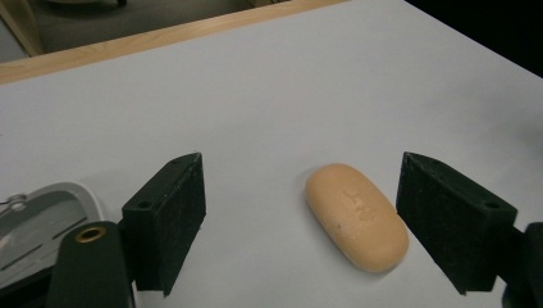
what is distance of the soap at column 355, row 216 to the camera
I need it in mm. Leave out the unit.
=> 204
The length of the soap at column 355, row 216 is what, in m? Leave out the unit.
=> 0.090
